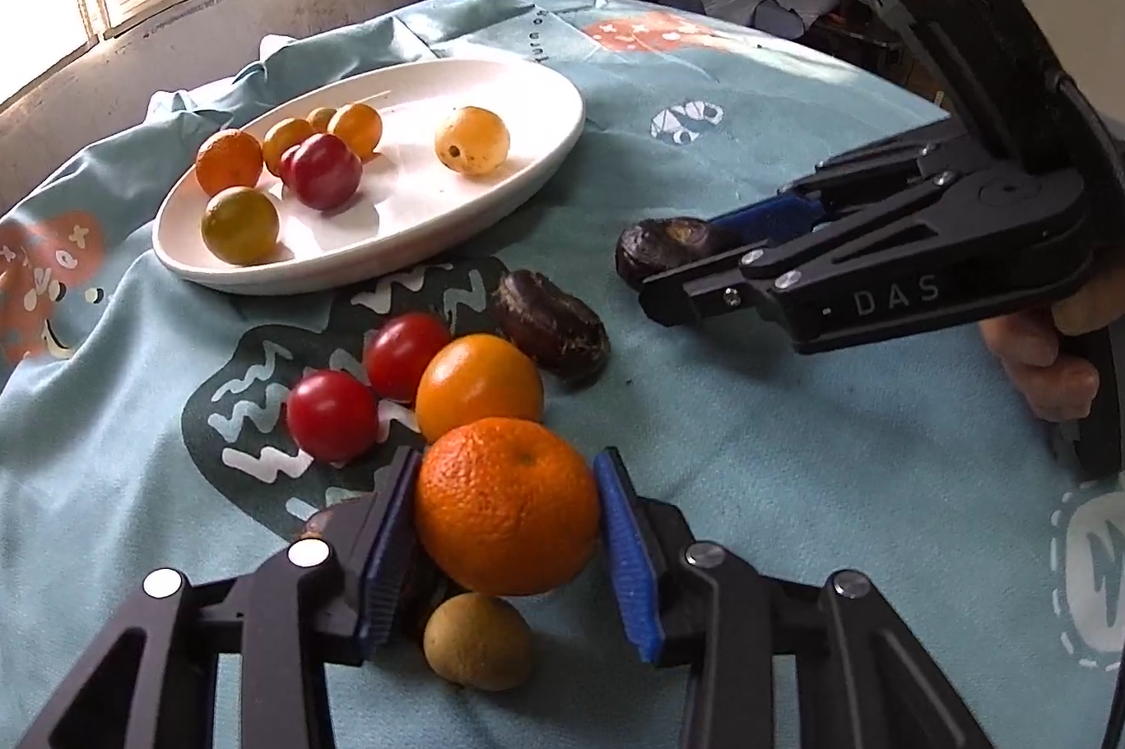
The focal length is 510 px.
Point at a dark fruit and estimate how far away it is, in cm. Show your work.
Location: (567, 339)
Edge pixels: (498, 284), (602, 367)
Span in the image = sqrt((602 - 498)^2 + (367 - 284)^2) = 133 px
True span ≈ 4.2 cm
Distance from the camera = focal length * true span / span in the image = 510 * 4.2 / 133 = 16.1 cm
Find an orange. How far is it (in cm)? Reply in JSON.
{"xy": [507, 510], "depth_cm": 9.7}
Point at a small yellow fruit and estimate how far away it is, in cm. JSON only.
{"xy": [475, 636], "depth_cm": 10.1}
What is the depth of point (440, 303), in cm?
19.3
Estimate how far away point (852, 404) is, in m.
0.146
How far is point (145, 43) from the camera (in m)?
0.707
